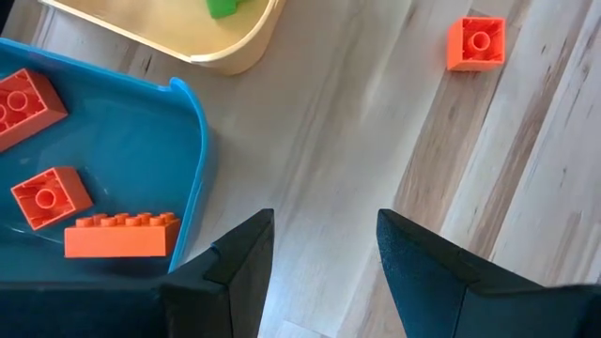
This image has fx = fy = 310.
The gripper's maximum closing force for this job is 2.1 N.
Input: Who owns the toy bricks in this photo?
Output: The photo can't tell us who owns them.
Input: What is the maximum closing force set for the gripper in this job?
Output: 2.1 N
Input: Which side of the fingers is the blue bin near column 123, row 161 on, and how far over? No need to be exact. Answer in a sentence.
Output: Compared with the fingertips, the blue bin near column 123, row 161 sits off to the side by 6 inches left.
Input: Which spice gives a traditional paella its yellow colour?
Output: Saffron
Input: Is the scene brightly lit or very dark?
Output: Brightly lit
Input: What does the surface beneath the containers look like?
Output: Light wood-grain planks
